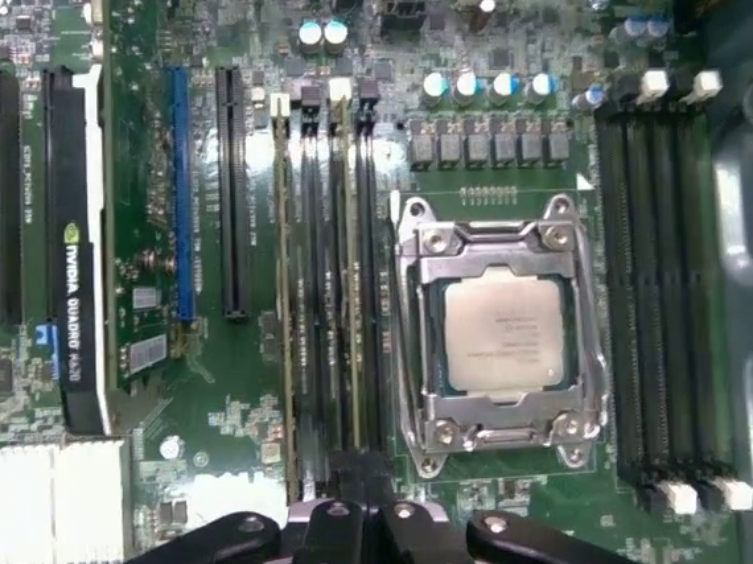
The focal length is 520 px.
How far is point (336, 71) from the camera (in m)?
0.197
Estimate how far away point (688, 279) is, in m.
0.199
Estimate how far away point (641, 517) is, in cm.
19.6
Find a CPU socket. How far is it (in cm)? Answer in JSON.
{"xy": [498, 362], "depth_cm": 18.8}
